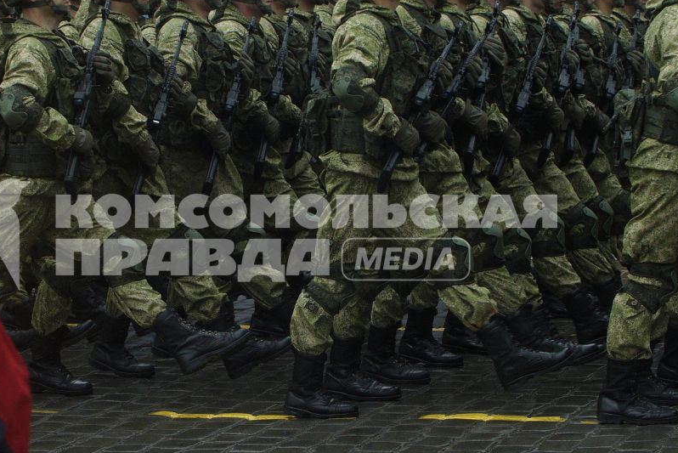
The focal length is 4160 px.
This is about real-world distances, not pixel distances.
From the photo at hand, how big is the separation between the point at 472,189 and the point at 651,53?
3.02 meters

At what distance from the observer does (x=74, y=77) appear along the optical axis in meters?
19.1

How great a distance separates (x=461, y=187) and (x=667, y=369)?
4.10 feet

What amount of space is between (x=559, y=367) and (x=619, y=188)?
189 inches

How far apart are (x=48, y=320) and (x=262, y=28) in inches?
127

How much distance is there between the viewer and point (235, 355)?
1977 centimetres

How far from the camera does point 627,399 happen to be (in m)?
17.4

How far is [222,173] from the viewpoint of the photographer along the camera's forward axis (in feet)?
69.6

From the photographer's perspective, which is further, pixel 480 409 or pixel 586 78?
pixel 586 78

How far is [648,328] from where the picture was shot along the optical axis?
1727 centimetres

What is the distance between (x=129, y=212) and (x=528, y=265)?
2103 mm

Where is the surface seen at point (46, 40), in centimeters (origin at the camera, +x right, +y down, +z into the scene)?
(-133, -85, 1893)

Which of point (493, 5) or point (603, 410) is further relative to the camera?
point (493, 5)

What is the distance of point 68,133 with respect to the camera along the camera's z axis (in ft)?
60.6

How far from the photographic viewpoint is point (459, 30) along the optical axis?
19023mm

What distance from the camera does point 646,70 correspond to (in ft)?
63.0

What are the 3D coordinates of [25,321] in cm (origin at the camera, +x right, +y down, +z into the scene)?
(-154, 47, 2045)

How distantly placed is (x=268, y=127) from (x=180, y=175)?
711 millimetres

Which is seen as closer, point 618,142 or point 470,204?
point 470,204

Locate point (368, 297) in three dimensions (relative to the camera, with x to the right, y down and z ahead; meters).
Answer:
(0.13, 0.31, 18.18)

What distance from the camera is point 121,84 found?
64.1 ft
